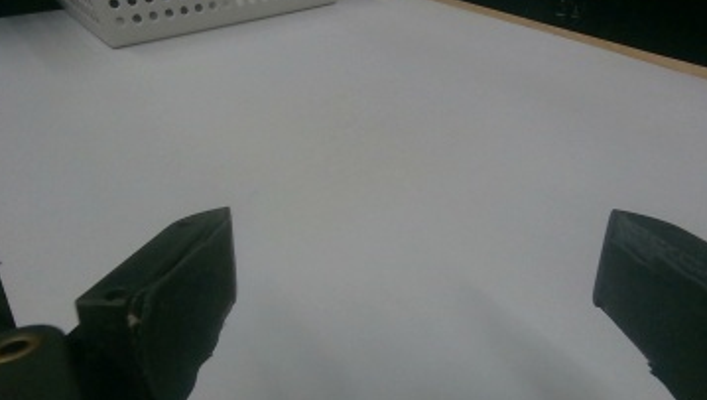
So is the spot at column 487, row 231 further from the camera than 0.1 meters, would you say?
A) Yes
B) No
A
how far away is the basket at pixel column 192, row 0 from the spot at column 99, row 233
A) 0.184 meters
B) 0.295 meters
C) 0.072 meters
D) 0.115 meters
B
Camera-to-spot at column 690, row 2 range?
A) 0.660 meters
B) 1.339 meters
B
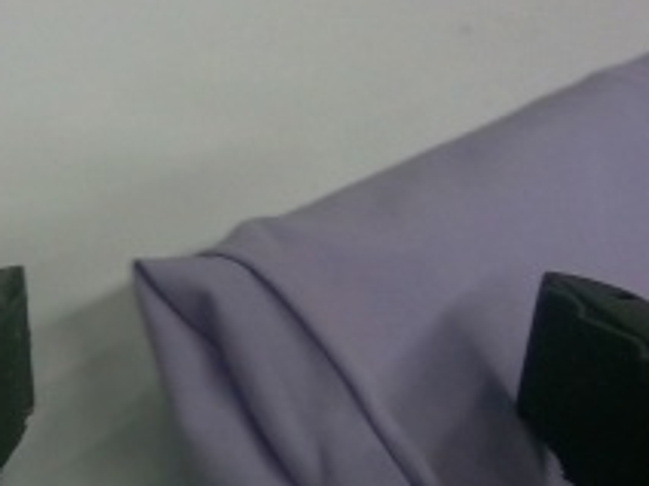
So is the spot at column 448, row 93 further from the camera than 0.24 meters, would you say?
A) No
B) Yes
A
how far away is the spot at column 595, row 102 from the folded cloth at pixel column 515, row 273
A) 0.142 meters
B) 0.070 meters
C) 0.050 meters
D) 0.100 meters
B
Camera-to-spot at column 460, row 453 range?
A) 0.048 meters
B) 0.102 meters
C) 0.070 meters
B
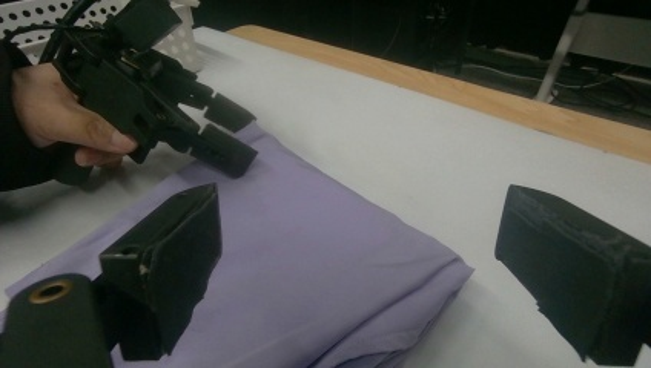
So is the folded cloth at pixel column 307, row 253 further from the camera than 0.4 meters, would you say?
A) No
B) Yes
A
how far away is the folded cloth at pixel column 307, row 253 from the spot at column 237, row 313
A) 0.103 meters
B) 0.054 meters
B
Camera-to-spot at column 237, row 313 range?
A) 0.362 meters
B) 0.184 meters
B
